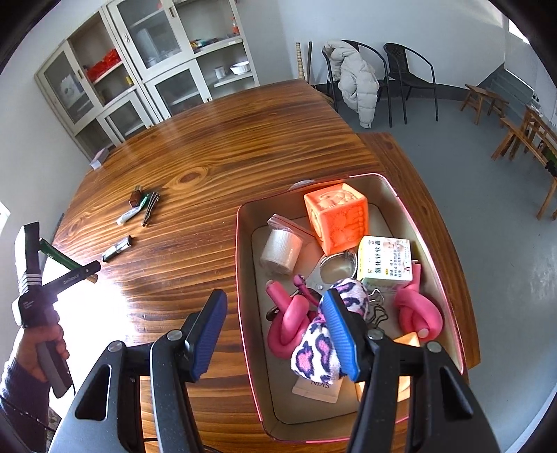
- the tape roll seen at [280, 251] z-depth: 9 inches
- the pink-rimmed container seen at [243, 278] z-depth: 8 inches
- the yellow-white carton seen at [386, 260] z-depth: 7 inches
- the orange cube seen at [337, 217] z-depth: 8 inches
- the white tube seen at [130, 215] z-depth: 14 inches
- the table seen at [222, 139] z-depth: 17 inches
